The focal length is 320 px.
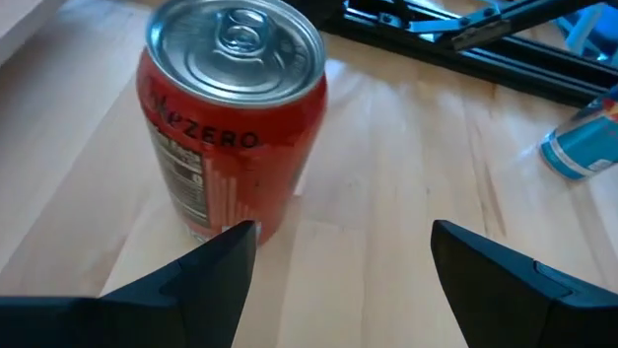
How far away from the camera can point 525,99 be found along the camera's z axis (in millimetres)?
337

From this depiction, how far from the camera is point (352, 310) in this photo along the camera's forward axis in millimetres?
184

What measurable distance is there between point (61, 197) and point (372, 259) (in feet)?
0.615

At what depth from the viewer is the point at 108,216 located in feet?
0.594

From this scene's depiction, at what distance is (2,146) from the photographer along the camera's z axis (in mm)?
188

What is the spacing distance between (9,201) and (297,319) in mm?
170

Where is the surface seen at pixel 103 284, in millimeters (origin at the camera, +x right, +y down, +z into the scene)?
(-106, 57, 163)

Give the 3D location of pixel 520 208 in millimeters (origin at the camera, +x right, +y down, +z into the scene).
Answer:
(172, 28, 254)

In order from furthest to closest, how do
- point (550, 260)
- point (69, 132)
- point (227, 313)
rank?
point (550, 260), point (69, 132), point (227, 313)

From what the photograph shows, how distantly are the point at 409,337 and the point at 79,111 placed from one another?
0.253 m

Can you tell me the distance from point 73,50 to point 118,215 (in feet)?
0.468

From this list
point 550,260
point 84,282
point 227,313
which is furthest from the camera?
point 550,260

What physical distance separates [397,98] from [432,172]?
79 mm

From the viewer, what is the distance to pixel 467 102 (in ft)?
1.020

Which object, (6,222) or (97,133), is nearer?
(6,222)

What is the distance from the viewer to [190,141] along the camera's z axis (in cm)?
9.7

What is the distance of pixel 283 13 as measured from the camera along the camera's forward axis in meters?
0.111

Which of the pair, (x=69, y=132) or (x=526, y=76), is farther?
(x=526, y=76)

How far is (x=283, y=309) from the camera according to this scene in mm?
176

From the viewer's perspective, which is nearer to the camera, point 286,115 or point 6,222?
point 286,115

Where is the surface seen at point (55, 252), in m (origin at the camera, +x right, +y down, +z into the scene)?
(-0.133, 0.041, 0.166)

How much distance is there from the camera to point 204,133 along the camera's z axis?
0.095 meters

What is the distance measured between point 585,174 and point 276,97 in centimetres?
31.3
